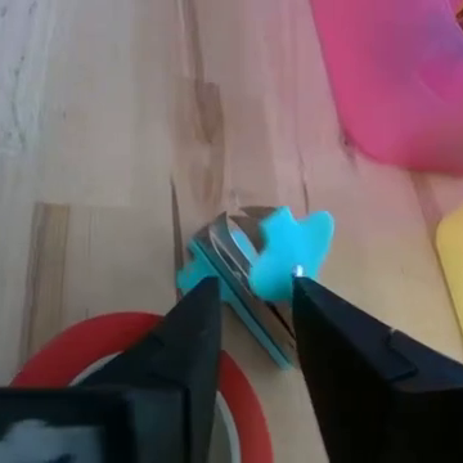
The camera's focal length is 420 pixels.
The sideways and vertical offset from the gripper's axis to the teal staple remover seen at (257, 246) is 0.1 inches to the left and 0.4 inches up.
Measured along the approach axis, the fingertips are short of the teal staple remover seen at (257, 246) by 0.6 inches.
